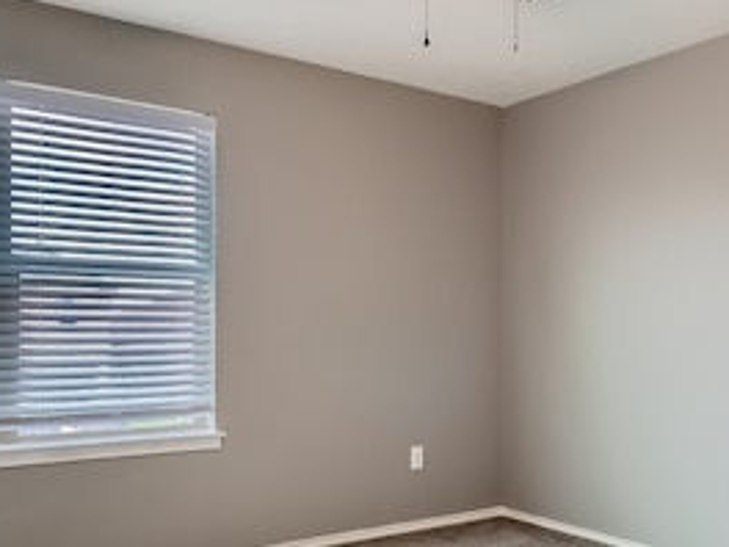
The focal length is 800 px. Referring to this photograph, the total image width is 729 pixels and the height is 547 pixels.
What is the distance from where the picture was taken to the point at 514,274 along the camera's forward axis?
444 cm

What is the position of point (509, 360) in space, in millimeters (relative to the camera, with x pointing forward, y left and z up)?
(4425, -811, -494)

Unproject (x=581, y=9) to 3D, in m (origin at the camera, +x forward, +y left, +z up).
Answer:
(3.23, -0.86, 1.02)

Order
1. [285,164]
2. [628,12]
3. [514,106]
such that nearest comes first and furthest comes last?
[628,12] → [285,164] → [514,106]

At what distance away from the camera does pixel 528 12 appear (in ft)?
10.8

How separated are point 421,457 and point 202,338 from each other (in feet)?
4.43

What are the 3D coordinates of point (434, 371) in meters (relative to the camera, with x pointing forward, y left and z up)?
(4.24, -0.38, -0.53)

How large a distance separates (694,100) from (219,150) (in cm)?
212

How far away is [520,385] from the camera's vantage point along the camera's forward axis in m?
4.35

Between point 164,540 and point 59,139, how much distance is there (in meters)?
1.72

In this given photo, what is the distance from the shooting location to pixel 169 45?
11.7 feet

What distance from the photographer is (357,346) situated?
13.1ft

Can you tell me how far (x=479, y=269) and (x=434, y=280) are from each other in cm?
32

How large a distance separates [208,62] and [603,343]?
227 centimetres

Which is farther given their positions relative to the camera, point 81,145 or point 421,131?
point 421,131

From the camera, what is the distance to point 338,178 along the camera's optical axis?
3989 mm

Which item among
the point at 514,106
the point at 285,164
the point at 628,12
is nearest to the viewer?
the point at 628,12

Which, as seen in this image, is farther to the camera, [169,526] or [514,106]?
[514,106]

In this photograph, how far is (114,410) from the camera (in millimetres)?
3343

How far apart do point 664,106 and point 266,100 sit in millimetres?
1823

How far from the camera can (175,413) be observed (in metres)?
3.48

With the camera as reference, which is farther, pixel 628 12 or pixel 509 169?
pixel 509 169

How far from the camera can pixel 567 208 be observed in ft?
13.6
